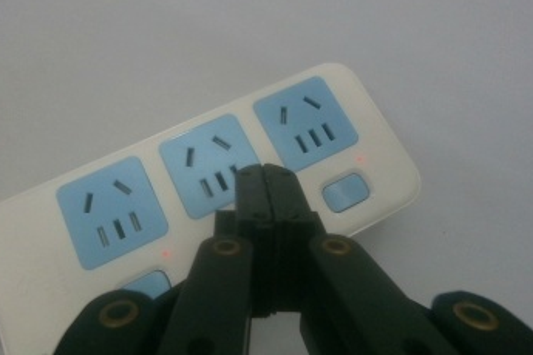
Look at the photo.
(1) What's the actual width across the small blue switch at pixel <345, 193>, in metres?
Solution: 0.011
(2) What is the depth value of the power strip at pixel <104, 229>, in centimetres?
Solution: 12.4
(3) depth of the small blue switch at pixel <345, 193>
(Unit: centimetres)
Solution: 13.0
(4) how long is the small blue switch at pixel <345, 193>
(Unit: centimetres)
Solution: 1.8
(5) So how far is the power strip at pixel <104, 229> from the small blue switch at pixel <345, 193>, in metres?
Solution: 0.092
